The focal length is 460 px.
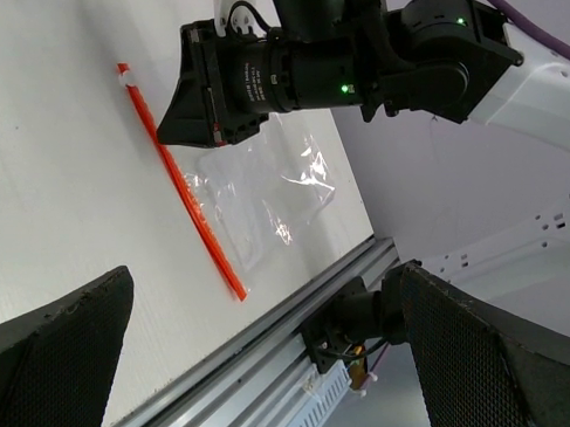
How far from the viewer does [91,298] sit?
11.3 centimetres

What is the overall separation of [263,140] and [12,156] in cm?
34.1

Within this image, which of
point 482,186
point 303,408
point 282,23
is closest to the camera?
point 282,23

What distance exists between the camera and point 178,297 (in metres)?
0.420

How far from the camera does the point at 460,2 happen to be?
292 millimetres

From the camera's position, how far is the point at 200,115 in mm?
380

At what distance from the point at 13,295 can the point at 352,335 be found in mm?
429

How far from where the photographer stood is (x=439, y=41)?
0.282 meters

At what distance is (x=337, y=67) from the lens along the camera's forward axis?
314 mm

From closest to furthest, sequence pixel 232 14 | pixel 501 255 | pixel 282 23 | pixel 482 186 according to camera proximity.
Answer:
pixel 282 23 → pixel 232 14 → pixel 501 255 → pixel 482 186

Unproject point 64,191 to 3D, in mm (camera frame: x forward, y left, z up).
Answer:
(350, 172, 17)

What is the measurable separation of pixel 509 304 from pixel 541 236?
444mm

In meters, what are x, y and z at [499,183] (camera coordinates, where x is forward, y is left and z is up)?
(0.801, -0.370, 0.052)

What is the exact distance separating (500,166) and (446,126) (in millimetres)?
114

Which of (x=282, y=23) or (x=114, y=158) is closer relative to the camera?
(x=282, y=23)

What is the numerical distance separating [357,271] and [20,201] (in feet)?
1.750

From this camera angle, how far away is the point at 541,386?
73mm

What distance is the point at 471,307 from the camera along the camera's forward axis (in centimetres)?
10.6

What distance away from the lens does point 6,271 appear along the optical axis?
0.298m

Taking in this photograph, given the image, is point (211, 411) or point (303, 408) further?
point (303, 408)

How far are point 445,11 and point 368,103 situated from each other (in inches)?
2.94

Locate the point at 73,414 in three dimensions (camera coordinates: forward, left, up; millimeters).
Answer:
(101, 48, -46)

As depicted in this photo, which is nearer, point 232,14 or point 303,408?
point 232,14
